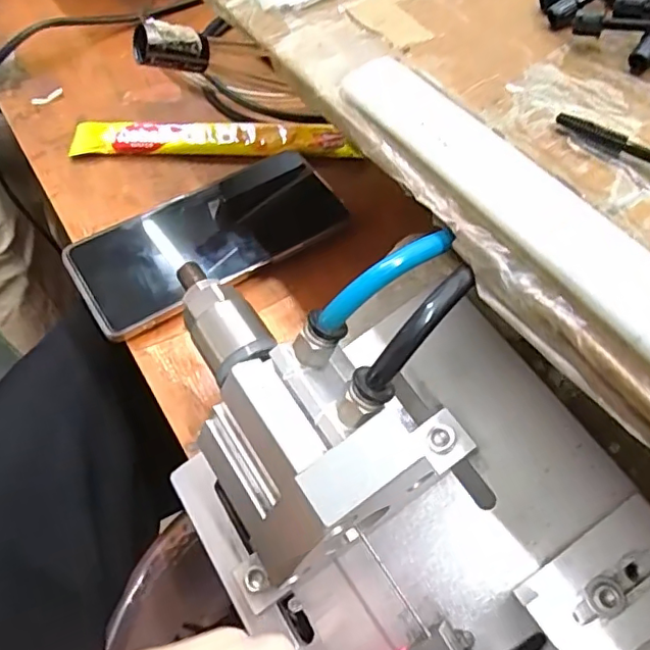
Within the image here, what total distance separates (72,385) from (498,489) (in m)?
0.290

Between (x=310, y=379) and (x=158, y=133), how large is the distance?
0.272 meters

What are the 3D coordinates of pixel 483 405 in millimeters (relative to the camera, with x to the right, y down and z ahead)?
(67, 34, 243)

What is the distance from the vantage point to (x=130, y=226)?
1.155 feet

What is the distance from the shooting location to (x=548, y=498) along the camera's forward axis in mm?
220

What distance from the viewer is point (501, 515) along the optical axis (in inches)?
8.81

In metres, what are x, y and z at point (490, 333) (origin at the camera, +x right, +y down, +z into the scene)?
(0.075, 0.004, 0.259)

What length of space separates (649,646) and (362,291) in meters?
0.158

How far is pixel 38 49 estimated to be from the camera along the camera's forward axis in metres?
0.466

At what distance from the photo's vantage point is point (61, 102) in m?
0.441

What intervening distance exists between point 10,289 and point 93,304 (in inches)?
20.38

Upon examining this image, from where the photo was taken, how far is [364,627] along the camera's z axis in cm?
22.3

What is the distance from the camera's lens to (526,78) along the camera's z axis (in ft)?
0.760

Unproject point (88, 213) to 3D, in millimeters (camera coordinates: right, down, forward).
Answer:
(-157, -74, 386)

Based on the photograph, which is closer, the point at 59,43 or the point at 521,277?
the point at 521,277

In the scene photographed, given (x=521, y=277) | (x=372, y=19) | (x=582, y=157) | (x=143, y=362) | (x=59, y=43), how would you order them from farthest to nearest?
(x=59, y=43) → (x=143, y=362) → (x=372, y=19) → (x=582, y=157) → (x=521, y=277)

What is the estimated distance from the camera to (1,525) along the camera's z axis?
35.5cm

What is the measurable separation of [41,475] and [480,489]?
0.281 meters

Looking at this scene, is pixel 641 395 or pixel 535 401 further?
pixel 535 401

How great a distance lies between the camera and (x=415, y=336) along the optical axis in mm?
183

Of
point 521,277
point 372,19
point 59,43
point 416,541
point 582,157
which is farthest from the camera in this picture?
point 59,43

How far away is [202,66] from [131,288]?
130 mm

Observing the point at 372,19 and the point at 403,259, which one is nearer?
the point at 403,259
